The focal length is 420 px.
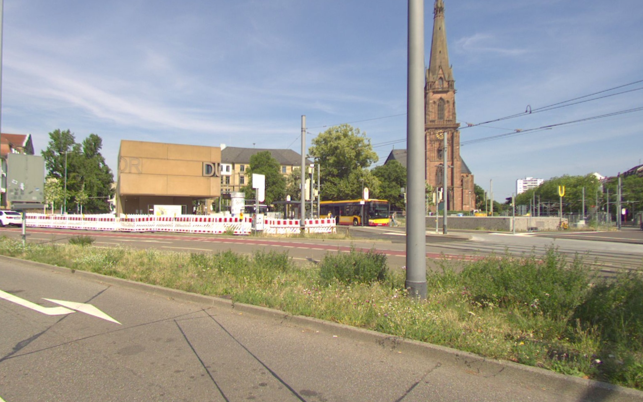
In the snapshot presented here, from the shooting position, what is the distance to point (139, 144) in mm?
36438

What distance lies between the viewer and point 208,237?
2347cm

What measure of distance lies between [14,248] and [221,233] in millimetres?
11544

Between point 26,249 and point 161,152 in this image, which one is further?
point 161,152

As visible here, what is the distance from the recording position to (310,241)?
2106 centimetres

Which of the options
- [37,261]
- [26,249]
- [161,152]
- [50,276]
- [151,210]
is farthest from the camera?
[151,210]

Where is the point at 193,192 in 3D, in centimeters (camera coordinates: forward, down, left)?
(3861, -79, 1210)

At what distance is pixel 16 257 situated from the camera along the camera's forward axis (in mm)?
11054

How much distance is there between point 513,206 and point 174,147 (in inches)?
1199

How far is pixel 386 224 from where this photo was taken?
44.4 metres

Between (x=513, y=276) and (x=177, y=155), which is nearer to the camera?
(x=513, y=276)

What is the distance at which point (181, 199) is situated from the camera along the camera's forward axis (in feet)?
137

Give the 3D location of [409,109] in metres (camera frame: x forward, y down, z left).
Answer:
(6.47, -1.34, -1.30)

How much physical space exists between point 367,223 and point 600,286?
3784 centimetres

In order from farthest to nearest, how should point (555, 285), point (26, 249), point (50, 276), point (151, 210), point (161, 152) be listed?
point (151, 210), point (161, 152), point (26, 249), point (50, 276), point (555, 285)

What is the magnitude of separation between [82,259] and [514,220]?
39.3 m

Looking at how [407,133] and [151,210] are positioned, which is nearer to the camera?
[407,133]

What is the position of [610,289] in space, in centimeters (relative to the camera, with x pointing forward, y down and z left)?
(503, 97, -323)

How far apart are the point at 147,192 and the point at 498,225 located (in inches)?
1312

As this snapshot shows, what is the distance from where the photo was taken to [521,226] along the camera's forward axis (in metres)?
41.7

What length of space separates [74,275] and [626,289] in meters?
9.28

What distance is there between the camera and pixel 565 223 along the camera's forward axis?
4457 centimetres

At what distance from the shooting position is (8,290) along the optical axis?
23.0ft
